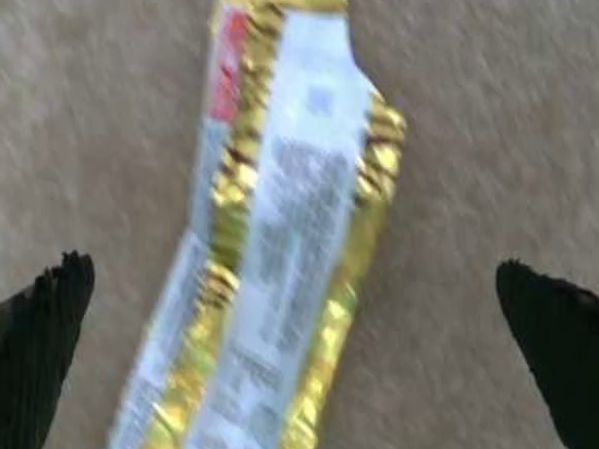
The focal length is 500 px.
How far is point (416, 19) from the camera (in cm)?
20.3
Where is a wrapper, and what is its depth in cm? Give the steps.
Location: (257, 317)
Opposite edges: (170, 272), (354, 316)
Span in the image = √((354 − 170)² + (316 − 272)²) = 189 px
Physical span ≈ 7.4 cm
Distance = focal length × physical span / span in the image = 500 × 7.4 / 189 = 19.6 cm
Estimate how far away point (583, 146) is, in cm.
19.7
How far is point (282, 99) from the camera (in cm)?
18.5
